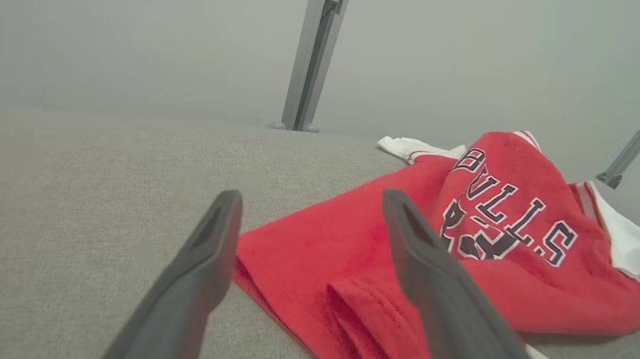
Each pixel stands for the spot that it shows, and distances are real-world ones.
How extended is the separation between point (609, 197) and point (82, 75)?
821 millimetres

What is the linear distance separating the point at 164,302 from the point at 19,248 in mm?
182

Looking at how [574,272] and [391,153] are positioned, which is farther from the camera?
[391,153]

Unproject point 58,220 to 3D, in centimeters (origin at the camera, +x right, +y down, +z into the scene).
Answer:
(-15.8, 2.5, 21.3)

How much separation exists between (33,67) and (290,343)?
0.609 m

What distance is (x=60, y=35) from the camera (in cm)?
50.9

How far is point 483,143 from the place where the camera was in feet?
1.236

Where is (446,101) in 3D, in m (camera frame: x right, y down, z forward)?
(0.278, -0.171, 0.772)

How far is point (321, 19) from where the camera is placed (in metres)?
0.610

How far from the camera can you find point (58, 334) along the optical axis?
161mm

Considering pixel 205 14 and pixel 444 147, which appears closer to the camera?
pixel 205 14

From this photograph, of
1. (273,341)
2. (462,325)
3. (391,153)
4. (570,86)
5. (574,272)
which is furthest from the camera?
(570,86)

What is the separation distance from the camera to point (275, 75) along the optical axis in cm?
64.2

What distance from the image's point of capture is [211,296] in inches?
3.13

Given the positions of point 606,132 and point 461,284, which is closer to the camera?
point 461,284

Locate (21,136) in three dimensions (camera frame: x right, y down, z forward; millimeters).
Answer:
(-241, -34, 276)

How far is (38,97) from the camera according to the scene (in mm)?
557

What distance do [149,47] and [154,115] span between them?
0.405ft

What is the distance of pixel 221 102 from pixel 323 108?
0.670 feet

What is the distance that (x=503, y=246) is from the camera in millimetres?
289

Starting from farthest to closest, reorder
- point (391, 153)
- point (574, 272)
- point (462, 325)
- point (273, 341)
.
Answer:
point (391, 153) → point (574, 272) → point (273, 341) → point (462, 325)

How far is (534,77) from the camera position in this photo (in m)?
0.782

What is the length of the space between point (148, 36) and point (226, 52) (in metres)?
0.123
